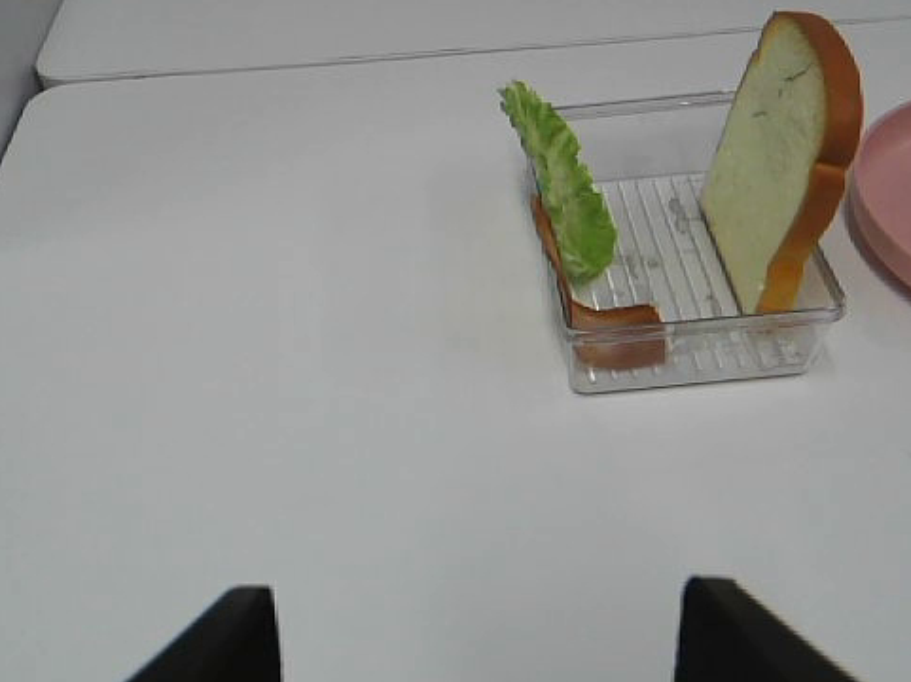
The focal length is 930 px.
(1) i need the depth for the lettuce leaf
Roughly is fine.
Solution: 50 centimetres.
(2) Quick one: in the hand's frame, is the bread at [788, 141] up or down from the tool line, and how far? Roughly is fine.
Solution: Up 3 centimetres.
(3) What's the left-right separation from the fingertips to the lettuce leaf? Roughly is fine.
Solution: Right 6 centimetres.
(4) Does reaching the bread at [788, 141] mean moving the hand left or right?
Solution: Right.
